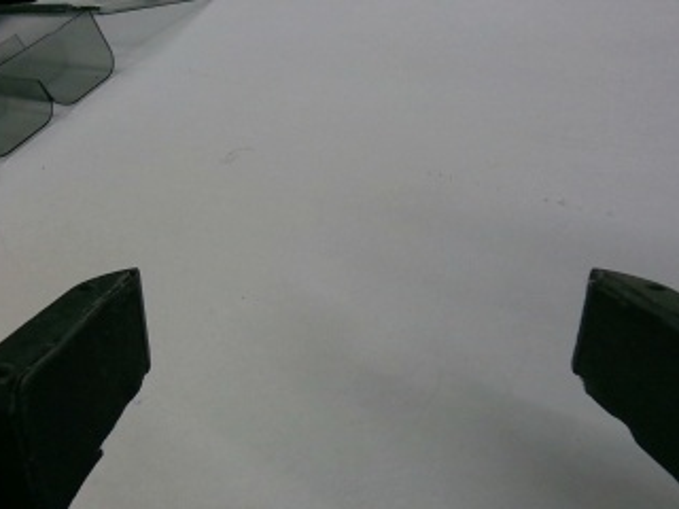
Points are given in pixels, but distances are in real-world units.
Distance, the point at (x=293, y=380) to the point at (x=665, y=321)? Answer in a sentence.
My estimate is 9.8 centimeters.

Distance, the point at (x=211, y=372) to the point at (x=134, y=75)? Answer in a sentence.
My estimate is 26.7 centimeters.

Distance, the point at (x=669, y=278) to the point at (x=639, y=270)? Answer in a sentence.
My estimate is 0.8 centimeters.

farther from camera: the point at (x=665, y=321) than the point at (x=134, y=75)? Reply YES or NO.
NO

